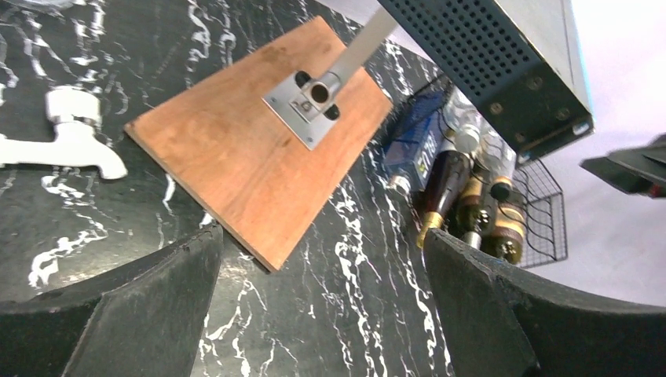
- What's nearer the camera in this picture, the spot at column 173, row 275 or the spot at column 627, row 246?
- the spot at column 173, row 275
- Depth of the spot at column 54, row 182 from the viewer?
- 11.6in
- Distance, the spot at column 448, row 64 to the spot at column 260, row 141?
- 11.2in
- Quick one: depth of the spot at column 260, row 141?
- 17.2in
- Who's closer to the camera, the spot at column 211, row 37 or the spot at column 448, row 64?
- the spot at column 448, row 64
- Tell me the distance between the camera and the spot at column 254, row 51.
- 19.3in
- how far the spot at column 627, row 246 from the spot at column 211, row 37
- 33.5in
